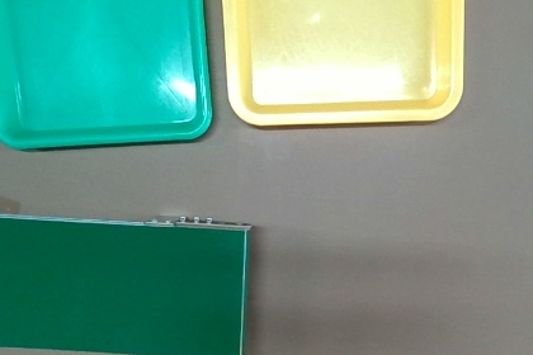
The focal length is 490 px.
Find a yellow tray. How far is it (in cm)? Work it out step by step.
Pixel: (344, 20)
Opposite edges: (225, 28), (462, 28)
Span in pixels = 462 - 225 = 237 px
True span ≈ 26.4 cm
Depth = focal length · true span / span in pixels = 490 · 26.4 / 237 = 54.6 cm
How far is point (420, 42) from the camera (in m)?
0.567
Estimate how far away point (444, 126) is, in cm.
58.3
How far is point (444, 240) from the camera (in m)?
0.605
